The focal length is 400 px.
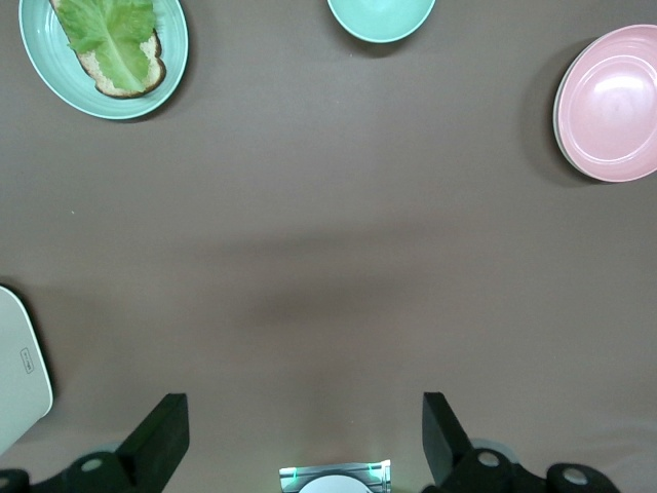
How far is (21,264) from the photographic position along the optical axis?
579 millimetres

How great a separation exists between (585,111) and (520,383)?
17.02 inches

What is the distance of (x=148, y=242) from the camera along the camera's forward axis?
57.8 centimetres

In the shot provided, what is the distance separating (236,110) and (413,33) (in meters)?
0.26

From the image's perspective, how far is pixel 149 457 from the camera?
119 millimetres

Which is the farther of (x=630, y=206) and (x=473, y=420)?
(x=473, y=420)

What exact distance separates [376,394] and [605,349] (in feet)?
1.27

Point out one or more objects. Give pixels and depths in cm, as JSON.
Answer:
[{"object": "pink plate", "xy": [612, 103], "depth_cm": 54.2}]

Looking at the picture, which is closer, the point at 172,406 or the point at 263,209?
the point at 172,406

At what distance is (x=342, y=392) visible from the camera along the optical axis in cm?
65.4

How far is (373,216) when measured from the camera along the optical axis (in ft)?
1.90

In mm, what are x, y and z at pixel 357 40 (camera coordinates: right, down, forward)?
(34, -276, 518)

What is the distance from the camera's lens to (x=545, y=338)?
64.2cm

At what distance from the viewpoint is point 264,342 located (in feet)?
2.05

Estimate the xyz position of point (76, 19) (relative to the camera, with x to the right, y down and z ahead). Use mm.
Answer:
(-309, -280, 477)

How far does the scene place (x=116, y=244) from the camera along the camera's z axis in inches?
22.69

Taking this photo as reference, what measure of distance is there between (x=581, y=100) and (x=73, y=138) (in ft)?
2.28

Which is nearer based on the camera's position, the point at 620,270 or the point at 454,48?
the point at 454,48
